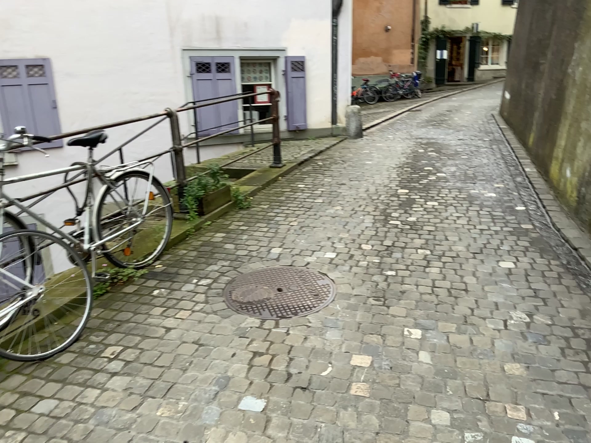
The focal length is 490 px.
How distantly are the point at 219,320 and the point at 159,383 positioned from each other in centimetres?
58

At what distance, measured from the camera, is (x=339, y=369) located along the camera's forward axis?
2.31 m

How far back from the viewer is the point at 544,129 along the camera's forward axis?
4820mm

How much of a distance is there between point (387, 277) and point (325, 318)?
2.10 feet

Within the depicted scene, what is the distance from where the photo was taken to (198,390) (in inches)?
86.7

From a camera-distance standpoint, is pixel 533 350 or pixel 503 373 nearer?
pixel 503 373

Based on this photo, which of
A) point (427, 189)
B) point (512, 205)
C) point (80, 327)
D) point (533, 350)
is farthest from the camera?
point (427, 189)

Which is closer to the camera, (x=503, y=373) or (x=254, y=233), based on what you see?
(x=503, y=373)

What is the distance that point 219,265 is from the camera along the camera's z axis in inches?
136

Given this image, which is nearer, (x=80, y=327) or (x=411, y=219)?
(x=80, y=327)

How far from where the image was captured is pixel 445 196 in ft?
15.2

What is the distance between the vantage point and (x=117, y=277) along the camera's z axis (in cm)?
329

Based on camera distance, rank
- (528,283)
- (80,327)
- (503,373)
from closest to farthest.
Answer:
(503,373) < (80,327) < (528,283)

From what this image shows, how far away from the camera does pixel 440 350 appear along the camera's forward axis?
2.40m

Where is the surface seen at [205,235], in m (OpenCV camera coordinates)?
(-0.69, 0.11, 3.99)

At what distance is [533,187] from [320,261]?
2.51 meters

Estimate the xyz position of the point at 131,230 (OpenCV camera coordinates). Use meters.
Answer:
(-1.12, 0.06, 3.46)

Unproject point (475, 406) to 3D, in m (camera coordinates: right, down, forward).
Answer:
(0.77, 0.76, 2.04)

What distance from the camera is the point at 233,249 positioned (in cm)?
371

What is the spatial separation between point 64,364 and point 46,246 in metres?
0.73

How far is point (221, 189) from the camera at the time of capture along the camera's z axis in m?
4.70

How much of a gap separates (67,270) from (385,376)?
217cm

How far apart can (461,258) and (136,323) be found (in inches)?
84.8
